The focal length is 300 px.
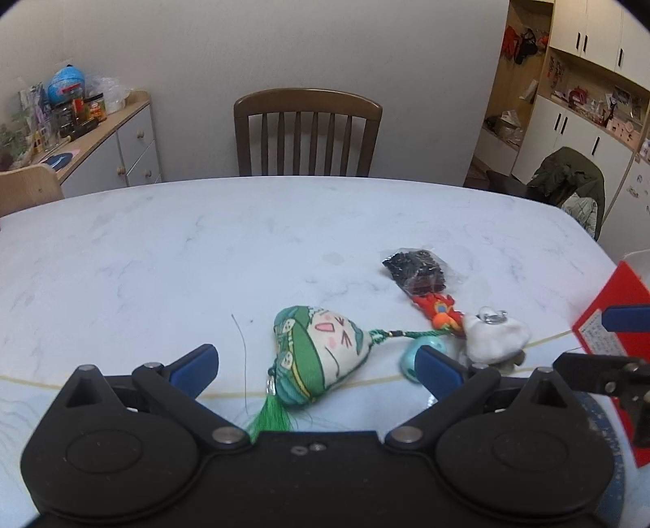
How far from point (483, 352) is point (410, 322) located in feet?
0.257

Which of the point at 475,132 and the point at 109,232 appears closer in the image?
the point at 109,232

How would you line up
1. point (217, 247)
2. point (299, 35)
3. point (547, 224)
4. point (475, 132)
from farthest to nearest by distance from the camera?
point (475, 132) → point (299, 35) → point (547, 224) → point (217, 247)

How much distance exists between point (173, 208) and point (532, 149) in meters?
2.582

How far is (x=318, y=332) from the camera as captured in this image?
0.186 meters

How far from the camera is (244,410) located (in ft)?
0.607

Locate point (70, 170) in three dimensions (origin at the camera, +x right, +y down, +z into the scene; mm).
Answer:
(-455, -195, 386)

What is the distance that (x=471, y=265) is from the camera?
31.4cm

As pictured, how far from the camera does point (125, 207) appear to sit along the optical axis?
0.338 m

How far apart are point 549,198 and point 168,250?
170.2 centimetres

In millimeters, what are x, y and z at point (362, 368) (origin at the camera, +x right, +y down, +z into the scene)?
(31, 67, 216)

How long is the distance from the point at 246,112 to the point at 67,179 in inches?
21.54

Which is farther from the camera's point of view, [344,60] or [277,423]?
[344,60]

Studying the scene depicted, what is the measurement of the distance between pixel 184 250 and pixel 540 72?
9.765ft

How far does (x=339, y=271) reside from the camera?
28.7 cm

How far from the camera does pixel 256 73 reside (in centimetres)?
79.4

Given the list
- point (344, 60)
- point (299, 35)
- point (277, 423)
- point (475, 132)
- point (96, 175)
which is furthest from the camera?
point (475, 132)

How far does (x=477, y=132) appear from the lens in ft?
3.480

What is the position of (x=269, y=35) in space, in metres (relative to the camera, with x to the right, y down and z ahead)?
(-0.154, -0.748, 0.706)

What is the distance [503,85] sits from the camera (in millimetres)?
2047

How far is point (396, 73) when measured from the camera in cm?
85.9

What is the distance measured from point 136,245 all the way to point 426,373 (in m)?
0.309

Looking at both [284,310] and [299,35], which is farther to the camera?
[299,35]
